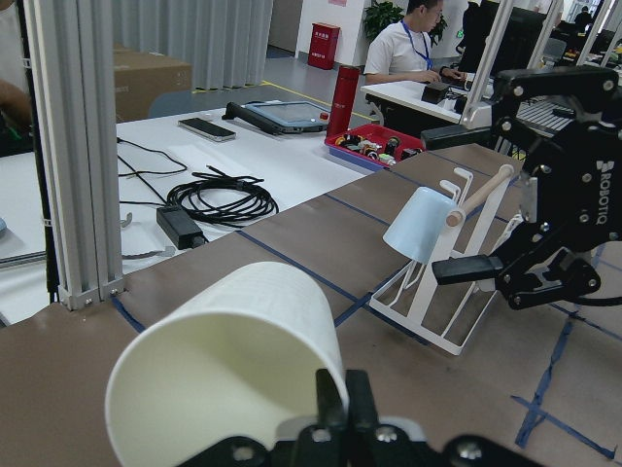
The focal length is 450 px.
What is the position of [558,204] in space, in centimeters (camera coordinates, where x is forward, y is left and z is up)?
(27.9, -15.1, 1.7)

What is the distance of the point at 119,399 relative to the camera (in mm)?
149

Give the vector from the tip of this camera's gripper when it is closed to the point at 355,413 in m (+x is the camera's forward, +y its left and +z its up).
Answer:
(-0.032, 0.000, 0.007)

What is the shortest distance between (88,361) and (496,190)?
0.503 metres

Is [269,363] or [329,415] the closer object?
[329,415]

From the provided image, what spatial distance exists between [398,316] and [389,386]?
0.306 ft

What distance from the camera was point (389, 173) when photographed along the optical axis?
114.9 cm

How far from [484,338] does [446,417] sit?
0.171m

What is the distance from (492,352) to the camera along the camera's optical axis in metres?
0.615

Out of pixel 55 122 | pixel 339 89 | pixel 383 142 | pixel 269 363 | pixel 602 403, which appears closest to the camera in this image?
pixel 269 363

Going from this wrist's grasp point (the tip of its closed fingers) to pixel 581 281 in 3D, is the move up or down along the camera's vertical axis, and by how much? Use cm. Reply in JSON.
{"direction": "up", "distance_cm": 2.8}

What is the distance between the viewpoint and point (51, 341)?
467 mm

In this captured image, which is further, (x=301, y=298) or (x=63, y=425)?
(x=63, y=425)

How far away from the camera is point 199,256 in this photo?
0.659 meters

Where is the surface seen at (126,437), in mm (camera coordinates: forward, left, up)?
(150, 63, -68)

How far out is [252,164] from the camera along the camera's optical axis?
3.927 feet

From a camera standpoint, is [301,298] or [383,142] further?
[383,142]

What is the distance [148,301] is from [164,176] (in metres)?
0.527

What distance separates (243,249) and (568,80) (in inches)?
19.84

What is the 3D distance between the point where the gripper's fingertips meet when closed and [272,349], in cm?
5.6

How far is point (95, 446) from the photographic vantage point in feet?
1.266

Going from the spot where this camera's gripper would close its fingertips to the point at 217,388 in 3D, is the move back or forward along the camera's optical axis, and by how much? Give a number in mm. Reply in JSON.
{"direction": "forward", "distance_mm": 30}

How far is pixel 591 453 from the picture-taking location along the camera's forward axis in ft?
1.670

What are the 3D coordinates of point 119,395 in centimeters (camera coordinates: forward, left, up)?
(15.0, 6.5, -5.4)

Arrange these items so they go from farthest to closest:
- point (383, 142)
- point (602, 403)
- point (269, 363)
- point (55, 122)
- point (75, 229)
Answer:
point (383, 142)
point (602, 403)
point (75, 229)
point (55, 122)
point (269, 363)

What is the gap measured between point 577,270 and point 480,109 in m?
0.131

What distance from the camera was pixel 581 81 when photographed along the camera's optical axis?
1.007 feet
